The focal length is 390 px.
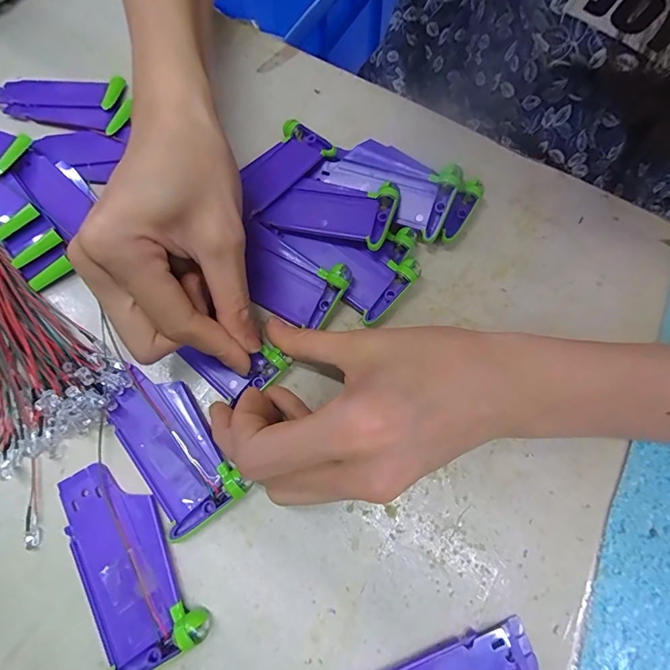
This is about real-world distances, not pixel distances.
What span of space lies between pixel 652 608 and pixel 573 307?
0.147 m

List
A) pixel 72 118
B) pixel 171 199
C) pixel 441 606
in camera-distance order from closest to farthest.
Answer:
pixel 171 199, pixel 441 606, pixel 72 118

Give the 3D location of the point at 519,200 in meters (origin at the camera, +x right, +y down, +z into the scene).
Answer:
(0.116, -0.085, 0.248)

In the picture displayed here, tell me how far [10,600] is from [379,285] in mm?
227

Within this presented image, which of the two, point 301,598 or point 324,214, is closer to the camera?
point 301,598

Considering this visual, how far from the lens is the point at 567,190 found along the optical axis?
25.1 cm

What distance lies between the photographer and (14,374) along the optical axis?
0.666 ft

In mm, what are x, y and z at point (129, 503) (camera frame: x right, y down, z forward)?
(-95, 79, 184)

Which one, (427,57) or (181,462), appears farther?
(427,57)

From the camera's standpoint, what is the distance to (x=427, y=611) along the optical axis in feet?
0.579

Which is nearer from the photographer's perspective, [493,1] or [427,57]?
[493,1]

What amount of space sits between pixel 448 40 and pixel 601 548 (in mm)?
420

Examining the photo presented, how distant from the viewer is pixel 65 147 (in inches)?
9.57

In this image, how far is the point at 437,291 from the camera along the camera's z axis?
22.9cm

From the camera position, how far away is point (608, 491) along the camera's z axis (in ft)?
0.639

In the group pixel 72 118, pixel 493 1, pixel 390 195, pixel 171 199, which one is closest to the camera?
pixel 171 199

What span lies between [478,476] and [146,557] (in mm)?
160

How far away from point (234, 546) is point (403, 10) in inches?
17.85

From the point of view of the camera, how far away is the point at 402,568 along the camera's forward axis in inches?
7.18

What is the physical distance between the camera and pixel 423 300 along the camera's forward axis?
226 mm

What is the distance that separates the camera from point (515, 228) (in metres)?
0.242

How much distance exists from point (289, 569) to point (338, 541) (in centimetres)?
2.5

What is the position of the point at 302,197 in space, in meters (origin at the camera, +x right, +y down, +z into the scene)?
(-0.020, -0.083, 0.236)
